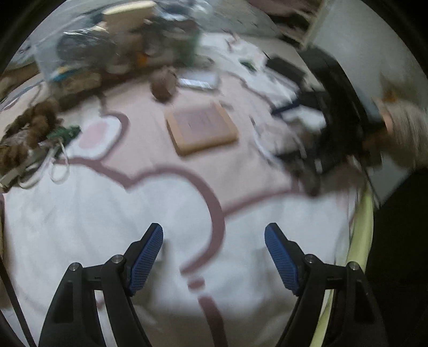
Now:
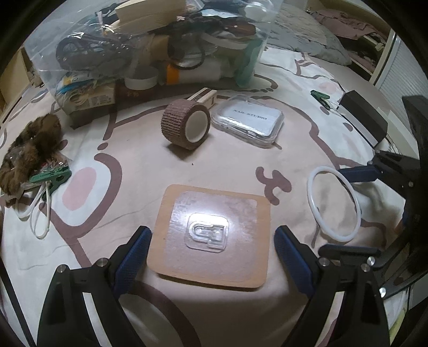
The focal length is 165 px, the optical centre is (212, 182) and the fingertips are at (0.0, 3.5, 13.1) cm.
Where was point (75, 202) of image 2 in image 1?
[93, 143]
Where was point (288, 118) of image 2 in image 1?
[224, 78]
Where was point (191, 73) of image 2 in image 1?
[154, 58]
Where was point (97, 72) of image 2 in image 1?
[89, 61]
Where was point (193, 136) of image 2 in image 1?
[170, 90]
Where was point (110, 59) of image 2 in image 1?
[100, 51]
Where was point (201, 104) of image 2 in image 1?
[172, 71]
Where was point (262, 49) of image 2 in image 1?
[201, 37]
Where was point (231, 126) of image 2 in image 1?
[189, 83]
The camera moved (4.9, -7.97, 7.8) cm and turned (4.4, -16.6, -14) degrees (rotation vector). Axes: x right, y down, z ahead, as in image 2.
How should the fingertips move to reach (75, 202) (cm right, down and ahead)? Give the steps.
Match in image 1: (93, 143)
Lens distortion: too large to triangulate
Depth by eye ~ 11.3 cm
Right of the camera ~ -12.7 cm
Down from the camera ~ 1.9 cm
Offset = (right, down, depth) - fingertips = (-12.7, 1.9, 11.3) - (0.0, 3.5, 13.1) = (-12.7, -1.6, -1.8) cm
Between the fingers? no
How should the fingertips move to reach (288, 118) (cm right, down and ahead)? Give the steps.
Match in image 1: (224, 78)
Lens distortion: too large to triangulate
Depth by eye ~ 19.3 cm
Right of the camera ~ 10.3 cm
Down from the camera ~ -8.8 cm
Offset = (right, down, depth) - fingertips = (10.3, -8.8, 19.3) - (0.0, 3.5, 13.1) = (10.3, -12.3, 6.2) cm
Between the fingers? no
